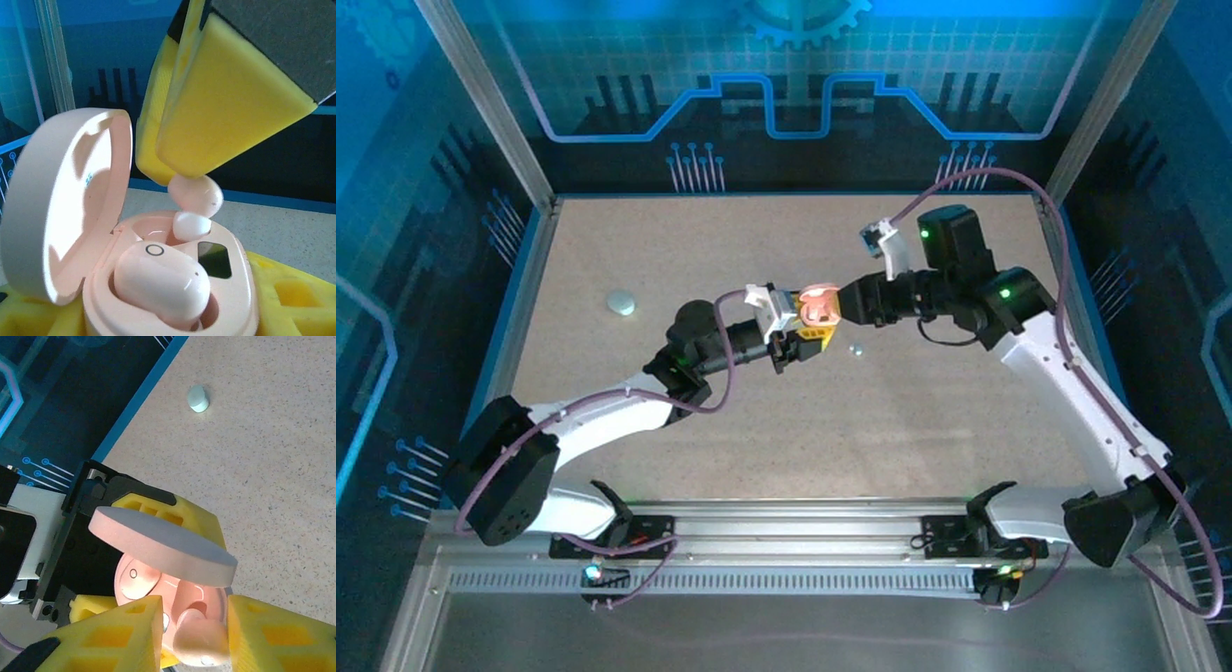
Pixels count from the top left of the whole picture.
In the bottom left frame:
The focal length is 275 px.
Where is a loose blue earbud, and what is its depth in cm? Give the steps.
Position in the image: (198, 398)
Edges: (187, 402), (207, 395)
Size in the image = √((207 − 187)² + (402 − 395)²) = 21 px
Actual size ≈ 4.4 cm
Distance from the camera = focal length × actual size ÷ size in the image = 275 × 4.4 ÷ 21 = 57.6 cm
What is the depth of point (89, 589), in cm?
16.7
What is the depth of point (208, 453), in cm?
52.1
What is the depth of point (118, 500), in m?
0.143
